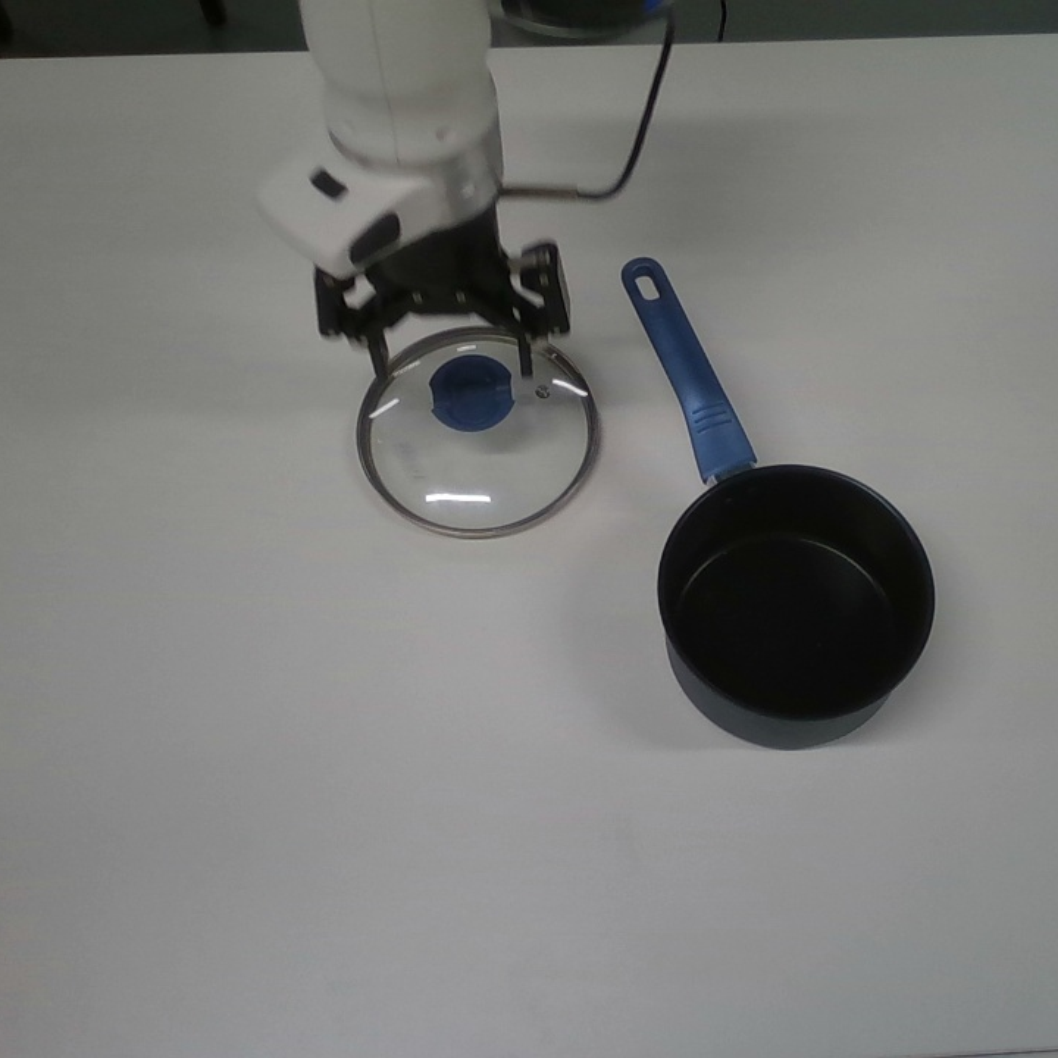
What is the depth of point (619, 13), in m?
0.675
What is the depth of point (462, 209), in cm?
68.7
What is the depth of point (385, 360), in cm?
84.4
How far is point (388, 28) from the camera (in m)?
0.582
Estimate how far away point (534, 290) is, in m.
0.779
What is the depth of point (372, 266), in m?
0.761
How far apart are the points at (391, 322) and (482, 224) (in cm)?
10.7
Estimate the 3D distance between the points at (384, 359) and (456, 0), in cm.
30.1
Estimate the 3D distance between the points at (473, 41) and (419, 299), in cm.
19.1
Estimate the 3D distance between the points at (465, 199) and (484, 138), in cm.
3.4
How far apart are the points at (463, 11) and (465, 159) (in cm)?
8.2
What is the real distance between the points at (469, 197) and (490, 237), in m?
0.055
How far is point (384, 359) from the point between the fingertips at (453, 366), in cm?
4.4
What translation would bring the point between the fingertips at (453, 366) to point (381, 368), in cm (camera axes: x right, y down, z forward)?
-4.3, 0.3, -1.8
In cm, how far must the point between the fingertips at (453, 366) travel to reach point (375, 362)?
5.1
